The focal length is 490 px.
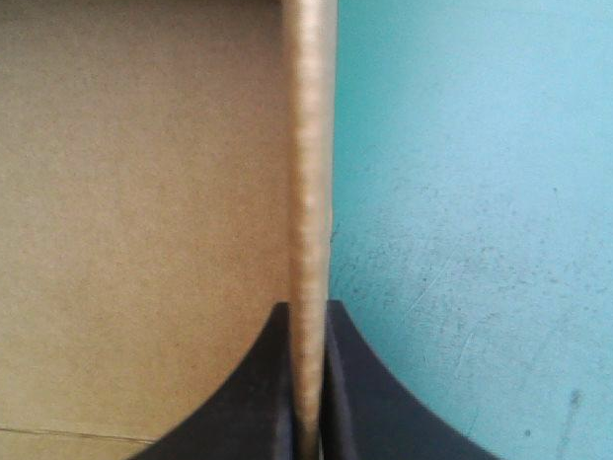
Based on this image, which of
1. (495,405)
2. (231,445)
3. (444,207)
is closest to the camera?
(231,445)

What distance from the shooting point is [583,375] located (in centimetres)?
32.7

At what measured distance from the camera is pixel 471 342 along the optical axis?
0.347 metres

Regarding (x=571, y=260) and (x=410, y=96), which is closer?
(x=571, y=260)

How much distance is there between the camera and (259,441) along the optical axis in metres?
0.066

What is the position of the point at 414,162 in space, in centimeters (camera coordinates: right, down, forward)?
(8.9, -5.6, 40.1)

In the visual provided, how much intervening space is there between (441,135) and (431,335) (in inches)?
6.39

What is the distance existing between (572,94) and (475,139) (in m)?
0.083

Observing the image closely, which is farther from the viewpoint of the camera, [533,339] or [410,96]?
[410,96]

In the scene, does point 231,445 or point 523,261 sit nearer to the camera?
point 231,445

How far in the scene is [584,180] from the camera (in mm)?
367

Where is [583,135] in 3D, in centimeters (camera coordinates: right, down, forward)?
(21.3, -7.3, 37.8)

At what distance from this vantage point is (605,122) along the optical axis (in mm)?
377

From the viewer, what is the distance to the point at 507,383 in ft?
1.097

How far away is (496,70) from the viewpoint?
1.351 feet

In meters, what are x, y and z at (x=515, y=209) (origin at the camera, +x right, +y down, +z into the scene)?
(0.158, -0.015, 0.371)

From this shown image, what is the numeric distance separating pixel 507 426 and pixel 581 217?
157 millimetres

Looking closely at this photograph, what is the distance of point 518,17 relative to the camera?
424 millimetres

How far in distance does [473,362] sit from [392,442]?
0.991 ft

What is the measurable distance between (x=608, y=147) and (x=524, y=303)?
0.453ft

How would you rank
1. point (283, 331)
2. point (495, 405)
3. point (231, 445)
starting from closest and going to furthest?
point (231, 445), point (283, 331), point (495, 405)

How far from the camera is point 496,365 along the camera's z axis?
1.113ft

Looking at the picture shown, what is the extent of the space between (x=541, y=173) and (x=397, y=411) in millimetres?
349
